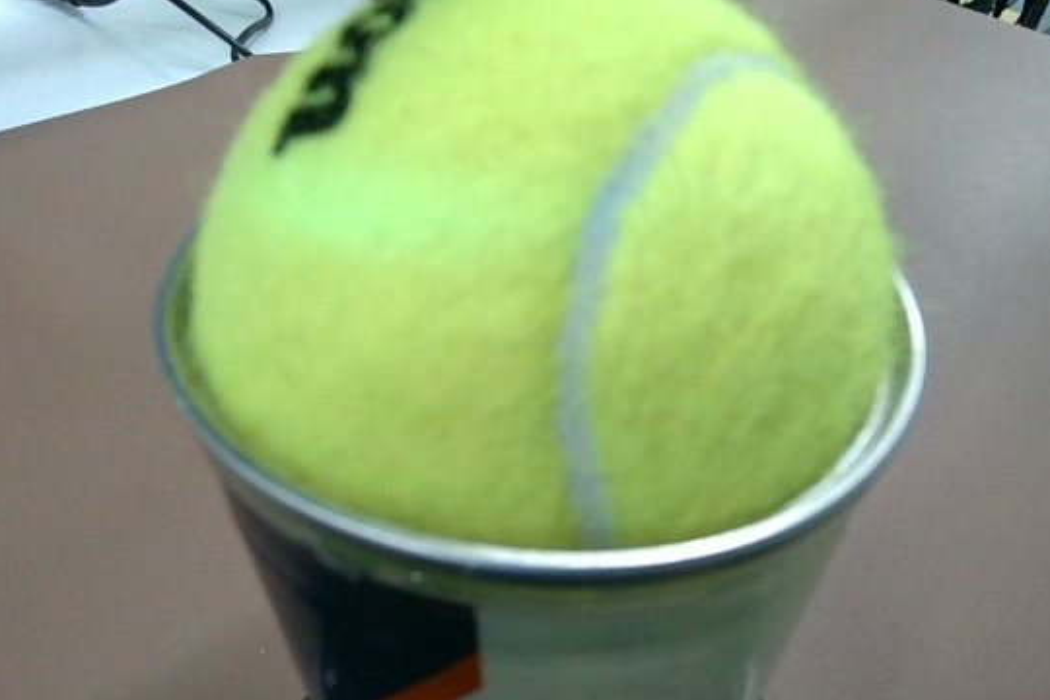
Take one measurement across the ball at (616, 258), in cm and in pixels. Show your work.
Physical size ≈ 6.5 cm
Edge pixels: (191, 258), (895, 258)
Size in pixels = 895 - 191 = 704 px
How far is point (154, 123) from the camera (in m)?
0.49
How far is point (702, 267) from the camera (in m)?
0.06
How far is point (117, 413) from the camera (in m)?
0.32
